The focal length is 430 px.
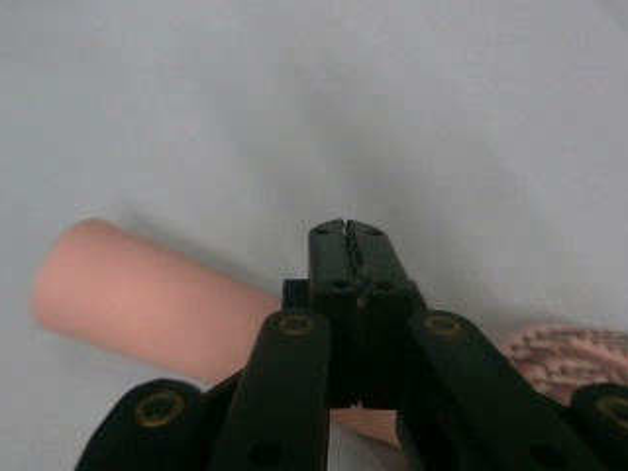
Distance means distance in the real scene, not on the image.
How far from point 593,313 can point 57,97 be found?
183 mm

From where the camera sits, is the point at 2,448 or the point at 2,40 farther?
the point at 2,40

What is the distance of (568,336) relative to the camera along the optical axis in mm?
123

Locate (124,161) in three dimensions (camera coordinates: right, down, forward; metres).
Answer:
(-0.060, -0.023, 0.133)

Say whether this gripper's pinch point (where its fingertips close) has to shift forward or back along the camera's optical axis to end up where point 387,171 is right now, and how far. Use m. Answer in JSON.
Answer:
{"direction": "forward", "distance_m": 0.026}

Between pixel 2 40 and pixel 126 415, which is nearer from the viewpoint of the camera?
pixel 126 415

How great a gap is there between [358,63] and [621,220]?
101mm

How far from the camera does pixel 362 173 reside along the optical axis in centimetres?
13.8

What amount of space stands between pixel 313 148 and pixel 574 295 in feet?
0.305

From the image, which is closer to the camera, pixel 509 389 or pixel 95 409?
pixel 509 389

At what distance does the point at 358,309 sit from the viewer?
0.236 ft

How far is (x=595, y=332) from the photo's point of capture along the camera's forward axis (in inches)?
5.12

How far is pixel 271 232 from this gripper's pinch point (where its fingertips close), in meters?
0.027

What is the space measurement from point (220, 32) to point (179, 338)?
0.106m

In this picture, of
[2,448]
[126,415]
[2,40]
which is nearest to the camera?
[126,415]

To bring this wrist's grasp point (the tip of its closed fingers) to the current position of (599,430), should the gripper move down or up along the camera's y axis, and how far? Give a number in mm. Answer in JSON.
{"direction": "down", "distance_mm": 17}

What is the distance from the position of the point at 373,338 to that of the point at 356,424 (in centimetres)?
4.0

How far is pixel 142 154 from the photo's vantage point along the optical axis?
0.134 meters

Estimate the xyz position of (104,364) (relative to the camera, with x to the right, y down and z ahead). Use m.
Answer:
(-0.059, 0.036, 0.118)

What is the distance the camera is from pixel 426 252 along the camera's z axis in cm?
13.3

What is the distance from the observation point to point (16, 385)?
11.4 cm

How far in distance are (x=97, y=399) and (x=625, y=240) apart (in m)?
0.167

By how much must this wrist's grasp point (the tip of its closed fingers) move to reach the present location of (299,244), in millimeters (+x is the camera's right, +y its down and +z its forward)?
(-10, -4, 18)

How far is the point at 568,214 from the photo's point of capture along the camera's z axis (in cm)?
13.9

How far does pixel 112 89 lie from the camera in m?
0.138

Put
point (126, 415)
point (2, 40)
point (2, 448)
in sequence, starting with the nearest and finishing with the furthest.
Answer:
1. point (126, 415)
2. point (2, 448)
3. point (2, 40)

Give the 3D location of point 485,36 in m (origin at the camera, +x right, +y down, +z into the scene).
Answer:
(0.062, -0.072, 0.154)
